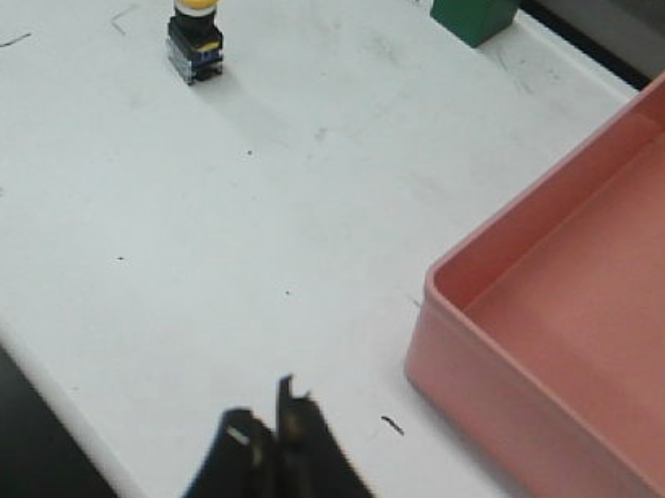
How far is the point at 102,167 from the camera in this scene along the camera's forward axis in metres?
0.521

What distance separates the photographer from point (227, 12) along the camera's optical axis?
62.3 centimetres

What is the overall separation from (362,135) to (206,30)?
13.1 cm

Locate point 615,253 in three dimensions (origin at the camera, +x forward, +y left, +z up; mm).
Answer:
(537, -181, -3)

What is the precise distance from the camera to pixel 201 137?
1.802 feet

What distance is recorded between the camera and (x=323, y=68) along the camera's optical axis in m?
0.604

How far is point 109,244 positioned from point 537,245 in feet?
0.897

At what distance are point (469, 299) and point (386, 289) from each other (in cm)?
5.0

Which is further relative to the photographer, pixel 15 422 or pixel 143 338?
pixel 15 422

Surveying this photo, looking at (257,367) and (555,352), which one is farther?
(555,352)

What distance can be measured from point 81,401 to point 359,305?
0.570 ft

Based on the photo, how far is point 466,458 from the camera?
44.9 cm

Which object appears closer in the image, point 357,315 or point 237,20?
point 357,315

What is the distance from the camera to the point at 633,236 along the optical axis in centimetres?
54.7

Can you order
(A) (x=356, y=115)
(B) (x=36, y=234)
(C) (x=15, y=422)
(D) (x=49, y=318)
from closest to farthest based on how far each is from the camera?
(D) (x=49, y=318), (B) (x=36, y=234), (A) (x=356, y=115), (C) (x=15, y=422)

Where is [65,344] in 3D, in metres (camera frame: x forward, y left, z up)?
(0.447, 0.153, -0.055)

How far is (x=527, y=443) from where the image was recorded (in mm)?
407

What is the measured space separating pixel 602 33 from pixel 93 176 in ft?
1.308

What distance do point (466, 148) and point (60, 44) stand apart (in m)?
0.305

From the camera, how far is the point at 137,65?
0.577 meters

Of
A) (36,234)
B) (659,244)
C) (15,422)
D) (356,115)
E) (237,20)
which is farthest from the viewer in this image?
(15,422)

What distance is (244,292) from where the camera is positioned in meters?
0.486

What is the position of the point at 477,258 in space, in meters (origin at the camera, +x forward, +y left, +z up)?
(0.438, -0.077, -0.005)
